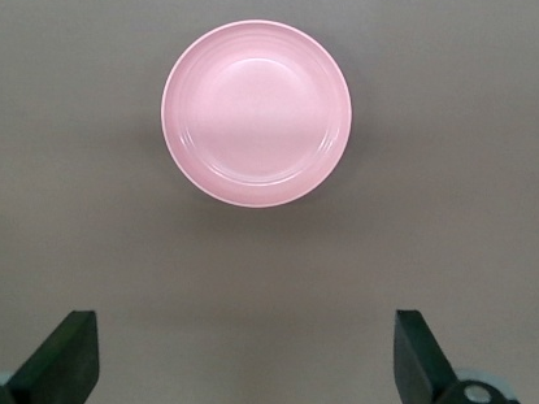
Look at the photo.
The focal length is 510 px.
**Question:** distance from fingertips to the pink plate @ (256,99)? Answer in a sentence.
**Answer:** The distance separating the pink plate @ (256,99) from the fingertips is 39.1 cm.

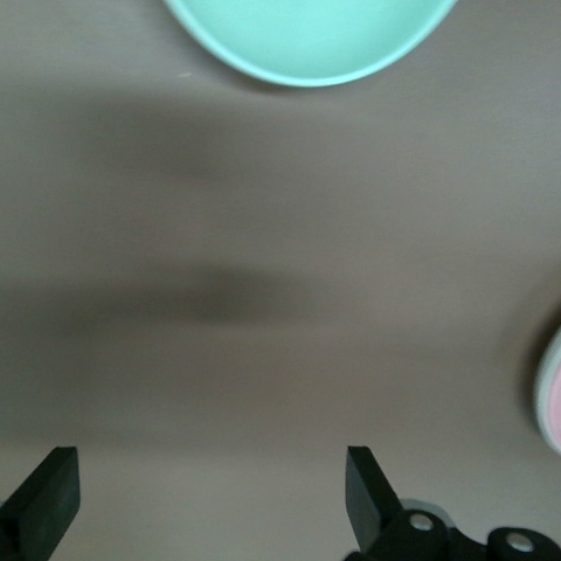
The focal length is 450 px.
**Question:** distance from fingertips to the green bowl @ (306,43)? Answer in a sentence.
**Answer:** The distance separating the green bowl @ (306,43) from the fingertips is 19.4 cm.

